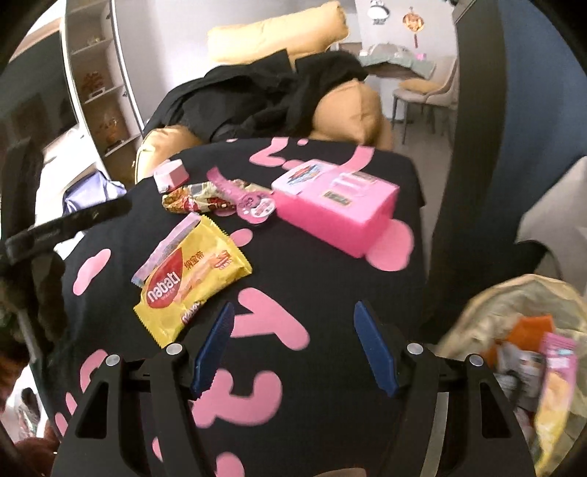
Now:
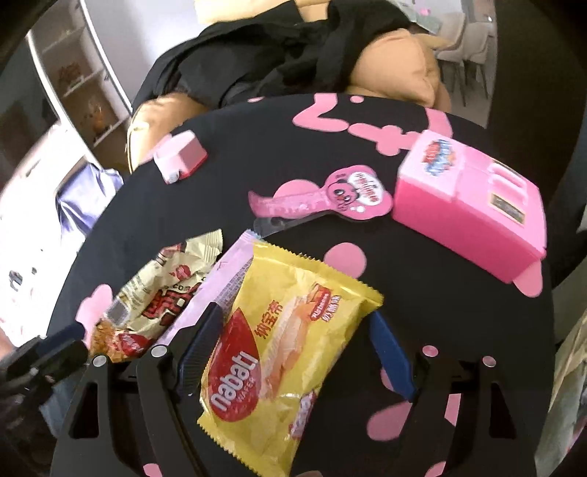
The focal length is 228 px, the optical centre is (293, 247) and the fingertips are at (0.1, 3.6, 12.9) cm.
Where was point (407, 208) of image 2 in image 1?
[281, 208]
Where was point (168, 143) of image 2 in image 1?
[165, 166]
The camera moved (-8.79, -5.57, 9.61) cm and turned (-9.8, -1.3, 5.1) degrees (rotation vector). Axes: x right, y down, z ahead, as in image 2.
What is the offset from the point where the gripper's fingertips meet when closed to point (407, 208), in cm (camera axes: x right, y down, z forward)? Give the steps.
Same point in image 1: (281, 208)
Lens distortion: too large to triangulate
Estimated depth ~ 13.6 cm
Right of the camera ~ 7.5 cm
Down from the camera ~ -2.6 cm
From the fingertips = (right, down, depth) - fingertips = (7.5, -2.6, 13.6) - (0.1, 3.6, 12.9) = (7.4, -6.2, 0.7) cm
Between the fingers? no
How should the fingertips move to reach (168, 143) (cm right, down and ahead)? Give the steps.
Same point in image 1: (165, 166)
Lens distortion: too large to triangulate
Estimated depth ~ 23.6 cm
Right of the camera ~ -15.9 cm
Down from the camera ~ -13.2 cm
From the fingertips = (right, down, depth) - fingertips = (-15.9, -13.2, 23.6) - (0.1, 3.6, 12.9) = (-16.0, -16.8, 10.7) cm
Between the fingers? no
